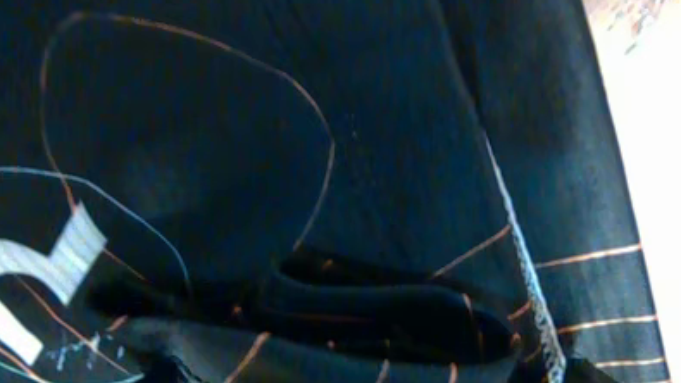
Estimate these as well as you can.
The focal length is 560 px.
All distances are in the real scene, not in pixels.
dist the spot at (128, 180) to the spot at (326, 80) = 3.1cm
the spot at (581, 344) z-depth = 9.2cm
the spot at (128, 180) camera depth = 7.9cm
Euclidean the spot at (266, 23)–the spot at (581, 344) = 7.2cm
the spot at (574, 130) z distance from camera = 7.2cm
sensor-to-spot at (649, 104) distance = 7.2cm
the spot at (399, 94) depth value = 7.0cm
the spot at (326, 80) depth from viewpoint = 7.0cm
